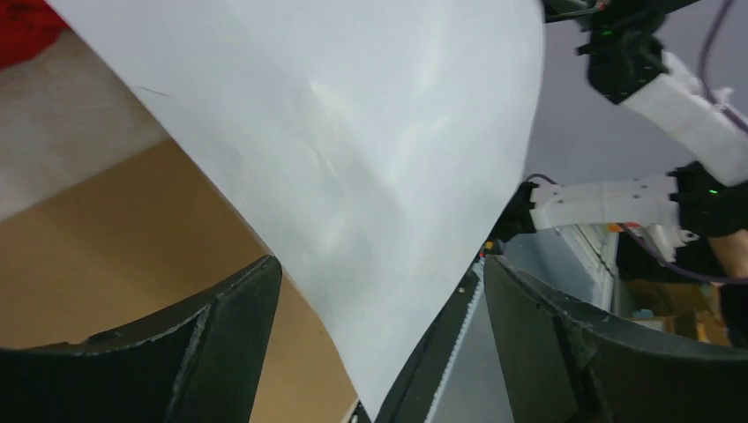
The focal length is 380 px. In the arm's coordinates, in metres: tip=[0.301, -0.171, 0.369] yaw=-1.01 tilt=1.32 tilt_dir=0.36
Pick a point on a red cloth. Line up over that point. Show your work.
Red cloth: at (32, 25)
Spot straight below the gripper: (186, 325)
Error right in the image: about -0.193 m
Error up in the image: about 0.265 m
Image right, in the arm's axes = (cos(yaw), sin(yaw)) = (cos(-1.01), sin(-1.01)) = (0.532, -0.847)
Image up, in the arm's axes = (-sin(yaw), cos(yaw)) = (0.847, 0.532)
Move = error right * image right + error up * image up = -0.193 * (0.532, -0.847) + 0.265 * (0.847, 0.532) = (0.122, 0.304) m
New position = tip + move = (0.301, -0.171) + (0.122, 0.304) = (0.423, 0.133) m
Distance to move = sqrt(0.122^2 + 0.304^2) = 0.328 m
Lined up already (within 0.02 m)? 0.328 >= 0.02, so no
